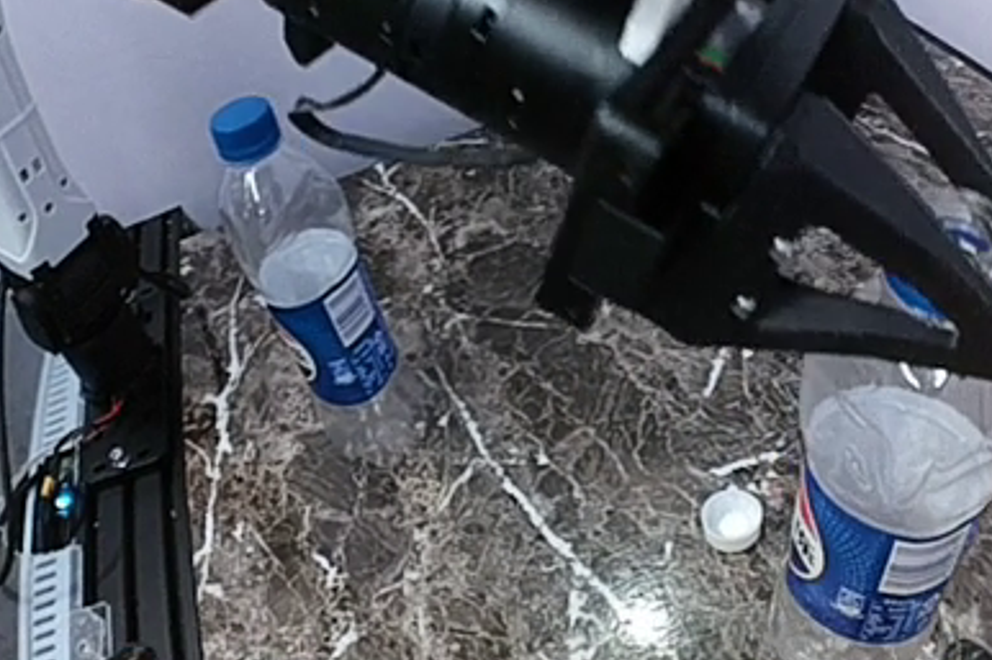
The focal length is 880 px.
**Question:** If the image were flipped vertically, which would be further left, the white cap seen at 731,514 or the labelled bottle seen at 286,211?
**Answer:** the labelled bottle

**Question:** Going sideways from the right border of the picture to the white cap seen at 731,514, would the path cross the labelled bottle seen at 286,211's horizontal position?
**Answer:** no

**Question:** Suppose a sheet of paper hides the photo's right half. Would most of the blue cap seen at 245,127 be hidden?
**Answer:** no

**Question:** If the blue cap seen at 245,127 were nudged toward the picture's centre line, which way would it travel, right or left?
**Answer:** right

